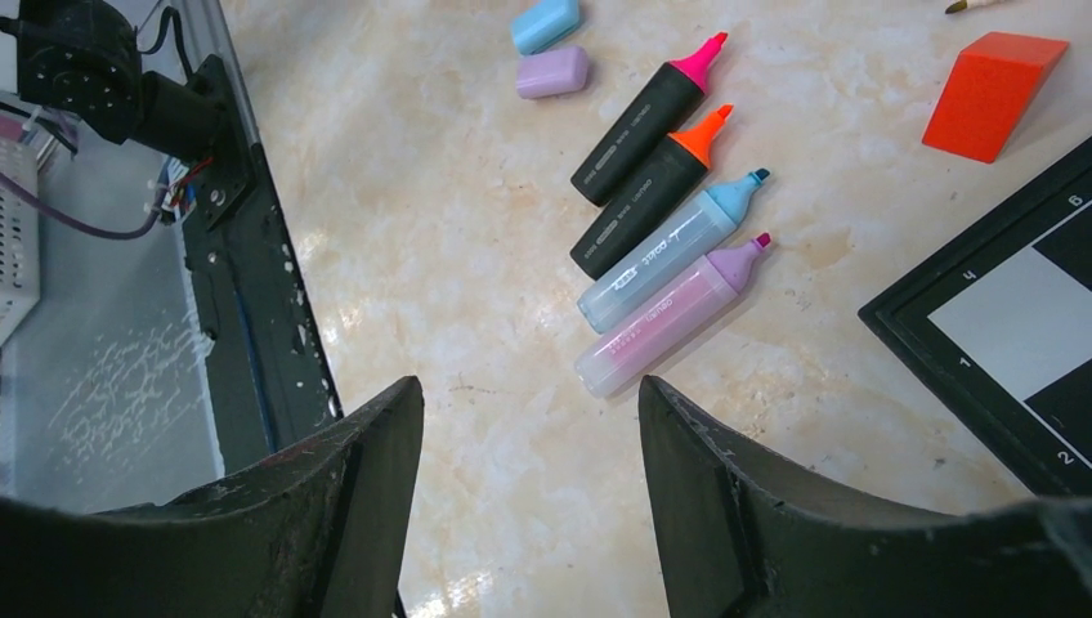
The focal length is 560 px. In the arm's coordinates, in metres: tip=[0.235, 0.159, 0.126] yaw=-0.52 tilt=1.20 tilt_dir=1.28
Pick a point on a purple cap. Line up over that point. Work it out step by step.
Purple cap: at (551, 74)
Going straight down, the gripper lands at: (668, 420)
Gap right in the picture ≈ -0.047 m
Gap up in the picture ≈ 0.185 m
Picture right, in the arm's axes = (cos(yaw), sin(yaw)) = (cos(-0.52), sin(-0.52)) = (0.868, -0.497)
Picture up, in the arm's axes = (-sin(yaw), cos(yaw)) = (0.497, 0.868)
Move = gap right × picture right + gap up × picture up = -0.047 × (0.868, -0.497) + 0.185 × (0.497, 0.868) = (0.051, 0.184) m
Goal = tip + move = (0.235, 0.159) + (0.051, 0.184) = (0.286, 0.343) m
Distance to move = √(0.051² + 0.184²) = 0.191 m
Lined up before the move (within 0.02 m)? 0.191 ≥ 0.02, so no
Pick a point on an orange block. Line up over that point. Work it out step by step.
Orange block: at (1006, 63)
Going straight down, the gripper lands at: (668, 420)
Gap right in the picture ≈ 0.134 m
Gap up in the picture ≈ 0.111 m
Picture right, in the arm's axes = (cos(yaw), sin(yaw)) = (cos(-0.52), sin(-0.52)) = (0.868, -0.497)
Picture up, in the arm's axes = (-sin(yaw), cos(yaw)) = (0.497, 0.868)
Move = gap right × picture right + gap up × picture up = 0.134 × (0.868, -0.497) + 0.111 × (0.497, 0.868) = (0.171, 0.030) m
Goal = tip + move = (0.235, 0.159) + (0.171, 0.030) = (0.406, 0.189) m
Distance to move = √(0.171² + 0.030²) = 0.174 m
Lined up before the move (within 0.02 m)? 0.174 ≥ 0.02, so no
